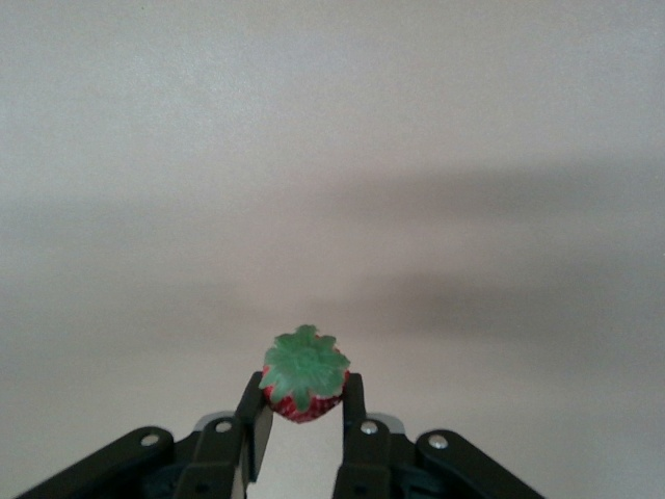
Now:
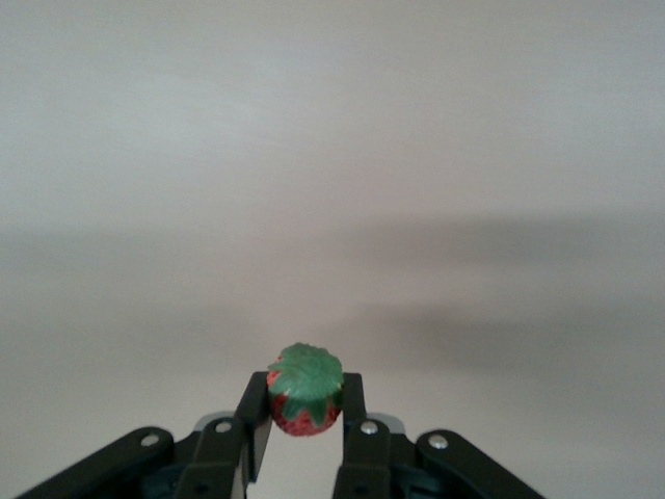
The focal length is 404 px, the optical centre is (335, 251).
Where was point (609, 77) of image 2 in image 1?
out of view
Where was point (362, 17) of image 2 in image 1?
[479, 31]
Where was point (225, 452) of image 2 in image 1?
on the gripper
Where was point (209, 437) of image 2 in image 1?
on the gripper
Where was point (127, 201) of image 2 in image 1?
[228, 229]
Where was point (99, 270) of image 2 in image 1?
[201, 297]
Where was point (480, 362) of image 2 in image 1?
[586, 373]
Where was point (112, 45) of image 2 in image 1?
[211, 71]
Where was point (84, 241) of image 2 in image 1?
[185, 270]
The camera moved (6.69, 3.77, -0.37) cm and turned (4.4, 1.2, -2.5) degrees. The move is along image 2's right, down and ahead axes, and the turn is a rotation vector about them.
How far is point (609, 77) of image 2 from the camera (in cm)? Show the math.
Match in image 1: out of view, so can't triangulate
Depth by eye ≈ 24.0 cm
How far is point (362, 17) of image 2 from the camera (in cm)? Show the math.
Match in image 1: (479, 31)
Lens distortion: small
Without the rotation = (479, 31) rotated by (-4.4, -1.2, 2.5) degrees = (473, 77)
Disparity in x = 473 − 362 = 111 px
Pixels from centre = 473 − 335 = 138 px
Depth = (focal length × move right − pixels from centre × move ahead) ÷ disparity = (404 × 6.69 − 138 × (-0.37)) ÷ 111 = (2702.76 − (-51.06)) ÷ 111 = 2753.82 ÷ 111 = 24.8 cm
